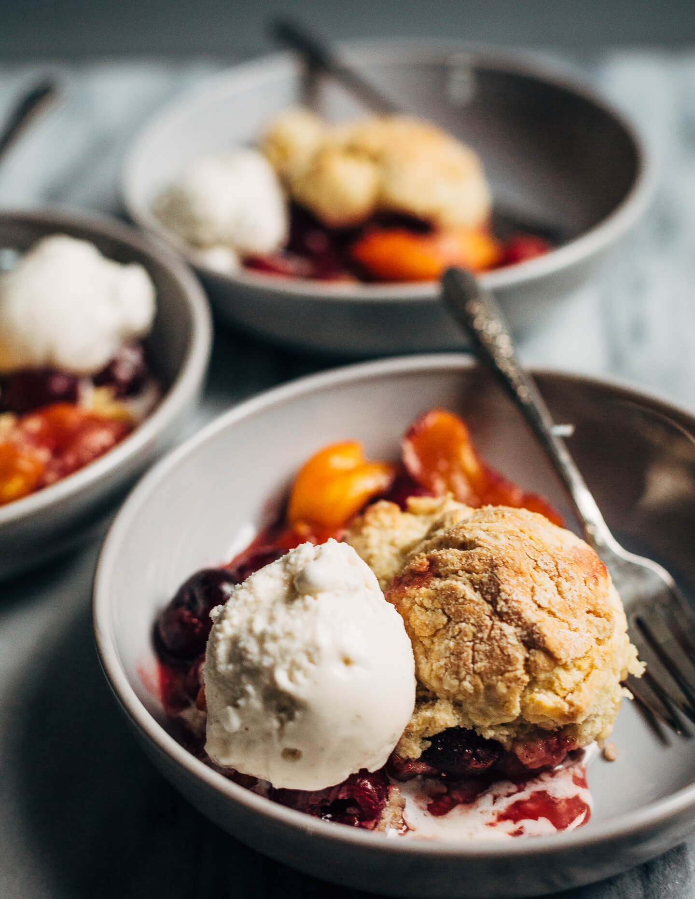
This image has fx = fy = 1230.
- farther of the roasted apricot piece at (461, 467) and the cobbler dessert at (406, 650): roasted apricot piece
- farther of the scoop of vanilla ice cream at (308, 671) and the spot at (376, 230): spot at (376, 230)
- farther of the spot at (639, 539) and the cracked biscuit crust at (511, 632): spot at (639, 539)
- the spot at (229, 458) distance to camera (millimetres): 362
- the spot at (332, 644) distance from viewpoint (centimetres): 27.3
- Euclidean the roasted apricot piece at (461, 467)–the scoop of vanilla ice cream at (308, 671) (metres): 0.108
